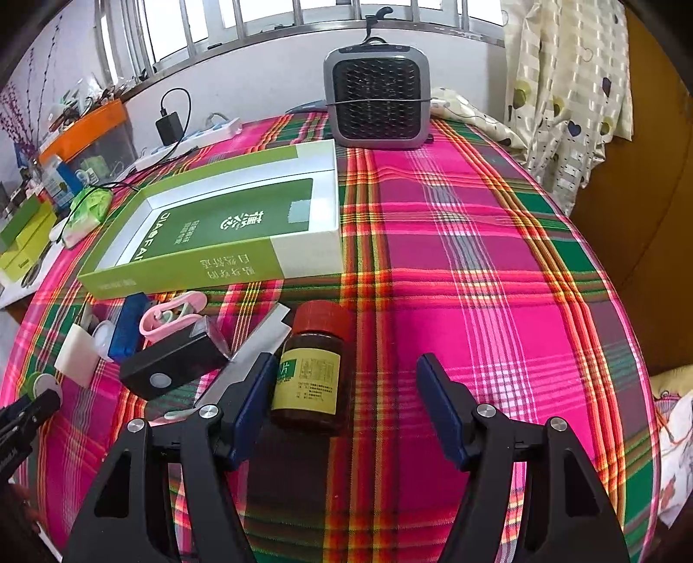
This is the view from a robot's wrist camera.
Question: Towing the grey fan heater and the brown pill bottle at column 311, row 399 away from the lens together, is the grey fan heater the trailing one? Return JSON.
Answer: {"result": "no"}

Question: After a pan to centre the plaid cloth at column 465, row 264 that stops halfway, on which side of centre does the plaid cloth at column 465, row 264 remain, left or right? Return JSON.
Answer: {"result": "right"}

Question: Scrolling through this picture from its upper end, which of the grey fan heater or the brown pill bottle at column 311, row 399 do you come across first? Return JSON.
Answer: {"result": "the grey fan heater"}

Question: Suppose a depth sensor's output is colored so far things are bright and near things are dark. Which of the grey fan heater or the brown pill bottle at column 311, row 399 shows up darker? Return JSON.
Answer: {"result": "the brown pill bottle"}

